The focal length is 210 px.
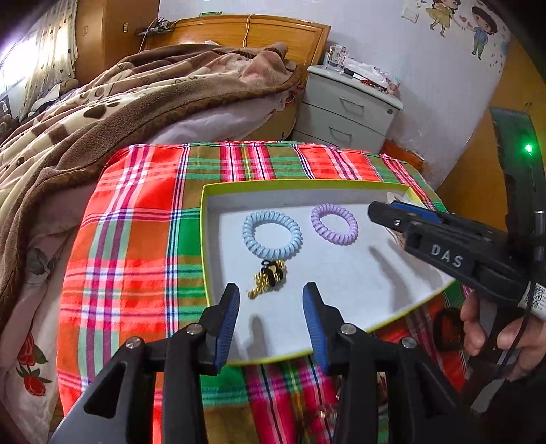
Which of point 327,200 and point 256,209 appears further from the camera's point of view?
point 327,200

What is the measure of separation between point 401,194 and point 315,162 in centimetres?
13.6

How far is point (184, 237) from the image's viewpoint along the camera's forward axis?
182mm

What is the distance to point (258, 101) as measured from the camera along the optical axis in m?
0.508

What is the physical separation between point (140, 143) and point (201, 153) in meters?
0.174

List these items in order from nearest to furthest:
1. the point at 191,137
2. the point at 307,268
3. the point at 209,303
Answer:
the point at 209,303
the point at 307,268
the point at 191,137

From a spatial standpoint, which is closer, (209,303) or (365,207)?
(209,303)

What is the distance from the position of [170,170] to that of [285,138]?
0.724 m

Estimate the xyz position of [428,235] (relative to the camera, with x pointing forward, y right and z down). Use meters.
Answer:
(0.094, 0.089, 0.001)

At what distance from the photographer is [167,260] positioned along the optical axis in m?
0.165

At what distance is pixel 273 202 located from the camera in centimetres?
21.8

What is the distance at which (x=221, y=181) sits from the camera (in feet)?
0.773

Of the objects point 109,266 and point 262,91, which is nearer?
point 109,266

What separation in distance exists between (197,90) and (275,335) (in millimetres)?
532

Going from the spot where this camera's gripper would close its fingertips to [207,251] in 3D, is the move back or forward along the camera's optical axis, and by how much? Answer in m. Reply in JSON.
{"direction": "forward", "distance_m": 0.031}

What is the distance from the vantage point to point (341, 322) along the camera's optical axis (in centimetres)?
8.4

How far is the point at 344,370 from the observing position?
64 mm

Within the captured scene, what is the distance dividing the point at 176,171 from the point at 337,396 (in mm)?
276

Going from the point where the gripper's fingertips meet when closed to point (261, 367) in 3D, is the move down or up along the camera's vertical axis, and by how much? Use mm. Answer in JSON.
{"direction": "down", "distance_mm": 61}

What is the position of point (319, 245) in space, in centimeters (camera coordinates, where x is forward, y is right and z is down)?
(20.2, 4.8, 1.0)

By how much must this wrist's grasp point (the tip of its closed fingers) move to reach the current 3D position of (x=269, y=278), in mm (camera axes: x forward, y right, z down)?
(29, -1, -1)

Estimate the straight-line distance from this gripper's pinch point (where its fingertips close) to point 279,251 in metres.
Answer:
0.056

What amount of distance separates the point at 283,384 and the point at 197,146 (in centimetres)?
29.4

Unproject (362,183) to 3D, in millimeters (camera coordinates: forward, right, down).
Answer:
(233, 113, -62)

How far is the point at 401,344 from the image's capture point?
0.216ft

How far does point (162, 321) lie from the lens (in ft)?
0.443

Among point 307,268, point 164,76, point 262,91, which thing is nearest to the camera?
point 307,268
